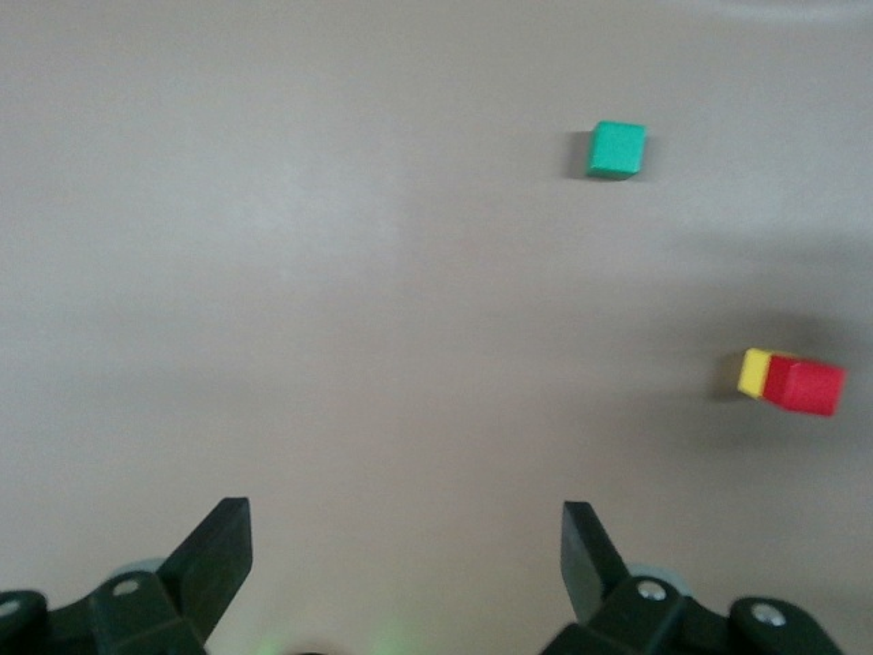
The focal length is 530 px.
Q: the green cube how wide
A: Approx. 5.6 cm
Q: camera to the red block distance pls
A: Approx. 52.2 cm
Q: Roughly how far is the red block seen at [801, 385] from the green cube seen at [617, 149] in the actual scene?
A: Approx. 30.1 cm
Q: distance camera the green cube
A: Approx. 54.9 cm
